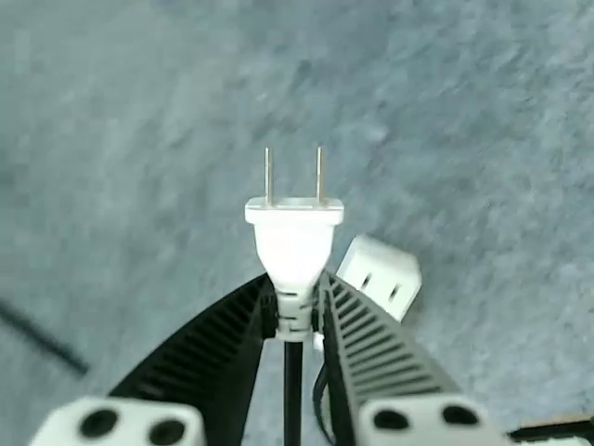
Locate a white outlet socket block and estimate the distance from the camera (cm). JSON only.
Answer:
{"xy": [376, 274], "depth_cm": 17.0}

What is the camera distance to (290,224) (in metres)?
0.108

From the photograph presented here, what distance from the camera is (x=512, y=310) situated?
0.198 metres

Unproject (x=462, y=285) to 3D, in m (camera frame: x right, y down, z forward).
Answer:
(0.076, 0.029, 0.192)

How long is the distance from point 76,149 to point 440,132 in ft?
0.459

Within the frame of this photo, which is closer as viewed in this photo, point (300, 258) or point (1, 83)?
point (300, 258)

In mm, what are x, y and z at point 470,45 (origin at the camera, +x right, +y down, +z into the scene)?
(60, -61, 146)

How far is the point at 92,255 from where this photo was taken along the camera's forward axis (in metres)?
0.184

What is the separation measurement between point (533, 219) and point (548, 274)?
0.101 feet

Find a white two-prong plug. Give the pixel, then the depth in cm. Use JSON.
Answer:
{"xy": [293, 233], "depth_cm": 11.0}

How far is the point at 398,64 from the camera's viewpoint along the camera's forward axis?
5.86 inches

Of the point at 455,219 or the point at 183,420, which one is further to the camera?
the point at 455,219

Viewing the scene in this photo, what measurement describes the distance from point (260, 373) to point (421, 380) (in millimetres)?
148

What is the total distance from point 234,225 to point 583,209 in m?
0.145

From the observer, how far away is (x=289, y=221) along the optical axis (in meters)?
0.108

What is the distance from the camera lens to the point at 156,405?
77 millimetres

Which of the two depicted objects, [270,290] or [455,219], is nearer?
[270,290]

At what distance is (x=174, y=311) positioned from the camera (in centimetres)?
19.8

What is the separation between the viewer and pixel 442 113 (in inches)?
6.15
